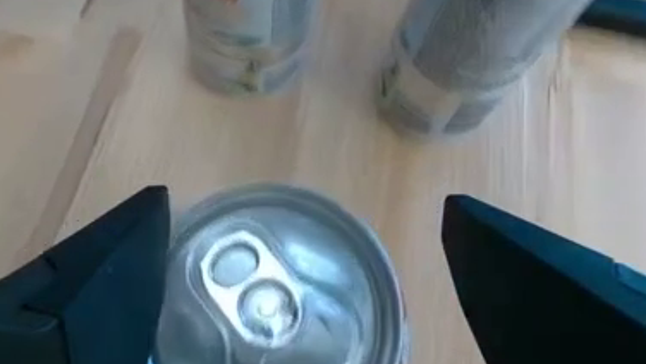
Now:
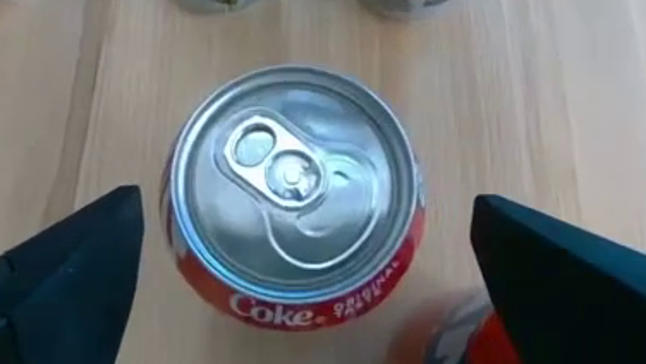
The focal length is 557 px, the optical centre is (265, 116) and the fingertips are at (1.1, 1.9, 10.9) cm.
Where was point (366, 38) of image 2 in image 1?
[379, 150]
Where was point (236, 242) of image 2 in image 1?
out of view
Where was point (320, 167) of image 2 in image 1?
[299, 306]
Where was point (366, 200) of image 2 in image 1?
[341, 354]
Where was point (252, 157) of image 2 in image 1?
[229, 277]
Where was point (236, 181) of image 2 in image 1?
[205, 300]
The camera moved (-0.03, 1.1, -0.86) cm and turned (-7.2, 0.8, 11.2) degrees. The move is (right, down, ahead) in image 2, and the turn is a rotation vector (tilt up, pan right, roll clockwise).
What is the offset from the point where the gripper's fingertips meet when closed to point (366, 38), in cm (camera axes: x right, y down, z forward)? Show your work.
Match in image 1: (379, 150)
Lens distortion: small
With the camera's turn undone = (379, 150) rotated by (7.2, -0.8, -11.2) degrees = (369, 58)
Disparity in y = 58 − 38 = 20 px
Pixels from centre = 58 − 116 = -58 px
Depth = (focal length × move down − pixels from centre × move ahead) ÷ disparity = (557 × 1.1 − (-58) × (-0.86)) ÷ 20 = (612.7 − 49.88) ÷ 20 = 562.82 ÷ 20 = 28.1 cm
Right of the camera = (x − centre x) × depth ÷ focal length = (366 − 265) × 28.1 ÷ 557 = 5.1 cm
Down from the camera = (y − centre y) × depth ÷ focal length = (38 − 116) × 28.1 ÷ 557 = -3.9 cm
Offset = (right, down, depth) − fingertips = (5.1, -3.9, 28.1) − (1.1, 1.9, 10.9) = (4.0, -5.8, 17.2) cm
Between the fingers? no
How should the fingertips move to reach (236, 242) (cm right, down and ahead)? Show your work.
Match in image 1: out of view, so can't triangulate
Depth by eye ≈ 12.0 cm
Right of the camera = (x − centre x) × depth ÷ focal length = (236 − 265) × 12.0 ÷ 557 = -0.6 cm
Down from the camera = (y − centre y) × depth ÷ focal length = (242 − 116) × 12.0 ÷ 557 = 2.7 cm
Offset = (right, down, depth) − fingertips = (-0.6, 2.7, 12.0) − (1.1, 1.9, 10.9) = (-1.7, 0.8, 1.1) cm
Between the fingers? maybe
